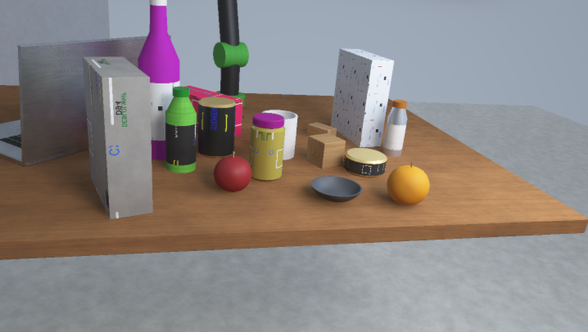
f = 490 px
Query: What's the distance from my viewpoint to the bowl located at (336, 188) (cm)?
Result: 88.3 centimeters
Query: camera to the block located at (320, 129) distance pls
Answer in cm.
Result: 115.5 centimeters
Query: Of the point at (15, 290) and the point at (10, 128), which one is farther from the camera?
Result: the point at (15, 290)
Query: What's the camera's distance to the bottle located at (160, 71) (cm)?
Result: 89.4 centimeters
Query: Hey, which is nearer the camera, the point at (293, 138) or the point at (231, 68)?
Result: the point at (293, 138)
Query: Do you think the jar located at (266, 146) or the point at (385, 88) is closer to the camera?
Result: the jar located at (266, 146)
